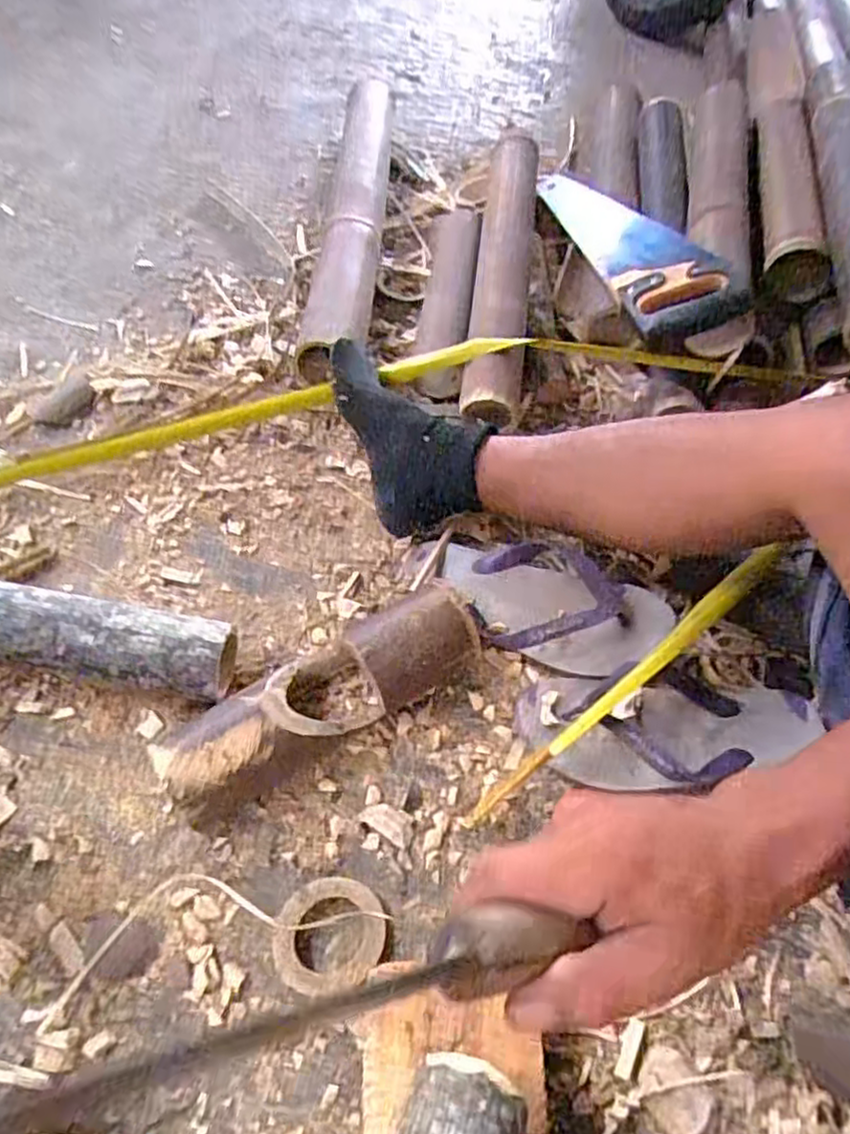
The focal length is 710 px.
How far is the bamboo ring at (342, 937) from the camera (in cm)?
52.9
